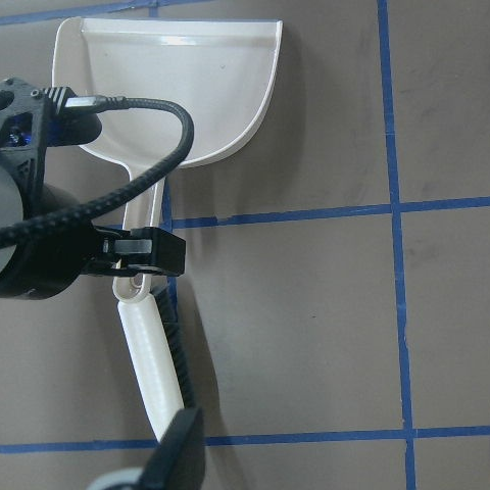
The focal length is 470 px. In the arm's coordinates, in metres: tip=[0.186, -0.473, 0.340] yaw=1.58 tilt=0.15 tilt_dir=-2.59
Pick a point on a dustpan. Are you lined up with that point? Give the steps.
Dustpan: pixel (213, 68)
Spot straight below the gripper: (348, 309)
Error right in the picture ≈ -0.137 m
Error up in the picture ≈ 0.256 m
Picture right, in the arm's axes = (cos(yaw), sin(yaw)) = (cos(1.58), sin(1.58)) = (-0.009, 1.000)
Picture up, in the arm's axes = (-sin(yaw), cos(yaw)) = (-1.000, -0.009)
Move = error right × picture right + error up × picture up = -0.137 × (-0.009, 1.000) + 0.256 × (-1.000, -0.009) = (-0.255, -0.139) m
New position = tip + move = (0.186, -0.473) + (-0.255, -0.139) = (-0.069, -0.612) m
Length of the move = √((-0.255)² + (-0.139)²) = 0.290 m
Lined up (within 0.02 m)? 0.290 ≥ 0.02, so no
